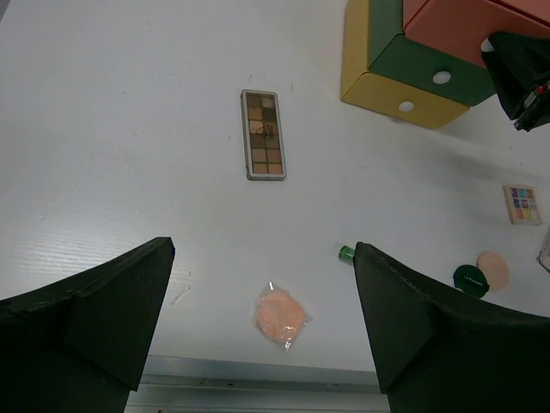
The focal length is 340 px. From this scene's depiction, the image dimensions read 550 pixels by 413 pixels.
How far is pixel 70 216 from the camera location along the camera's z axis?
0.36 m

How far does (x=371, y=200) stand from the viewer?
0.49 meters

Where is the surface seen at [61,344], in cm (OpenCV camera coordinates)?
(-4.8, 3.0, 7.4)

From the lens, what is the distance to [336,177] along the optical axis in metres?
0.48

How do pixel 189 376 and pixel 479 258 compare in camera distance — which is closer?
pixel 189 376

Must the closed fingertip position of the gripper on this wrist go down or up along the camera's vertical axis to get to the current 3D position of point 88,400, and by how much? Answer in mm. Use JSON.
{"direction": "down", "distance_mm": 33}

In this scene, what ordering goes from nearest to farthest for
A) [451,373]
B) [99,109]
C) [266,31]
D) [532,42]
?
1. [451,373]
2. [532,42]
3. [99,109]
4. [266,31]

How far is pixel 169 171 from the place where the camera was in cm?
41.1

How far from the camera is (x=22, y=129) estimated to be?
37.2 cm

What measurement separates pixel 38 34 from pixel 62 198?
21.0 centimetres

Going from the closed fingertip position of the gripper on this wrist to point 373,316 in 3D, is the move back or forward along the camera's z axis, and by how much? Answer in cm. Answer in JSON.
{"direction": "back", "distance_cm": 3.0}

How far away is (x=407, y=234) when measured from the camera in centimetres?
49.5

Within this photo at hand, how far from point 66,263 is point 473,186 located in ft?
1.97

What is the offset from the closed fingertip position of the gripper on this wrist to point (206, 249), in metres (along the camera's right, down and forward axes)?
(-0.075, 0.031, 0.251)

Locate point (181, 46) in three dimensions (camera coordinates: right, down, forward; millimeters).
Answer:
(-129, -224, 462)

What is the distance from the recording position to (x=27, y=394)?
6.8 centimetres

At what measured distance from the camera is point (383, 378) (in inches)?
4.25

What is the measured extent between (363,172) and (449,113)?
16.2 centimetres

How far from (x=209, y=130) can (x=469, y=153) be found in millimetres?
446

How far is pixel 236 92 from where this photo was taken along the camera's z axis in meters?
0.47

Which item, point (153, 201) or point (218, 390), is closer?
point (218, 390)

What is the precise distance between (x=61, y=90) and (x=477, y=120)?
0.66 meters

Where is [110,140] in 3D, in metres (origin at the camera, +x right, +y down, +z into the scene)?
(-0.196, -0.082, 0.399)

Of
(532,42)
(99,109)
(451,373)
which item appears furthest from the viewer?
(99,109)

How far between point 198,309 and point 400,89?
395 millimetres

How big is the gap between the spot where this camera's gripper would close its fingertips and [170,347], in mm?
271

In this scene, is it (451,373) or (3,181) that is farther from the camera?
(3,181)
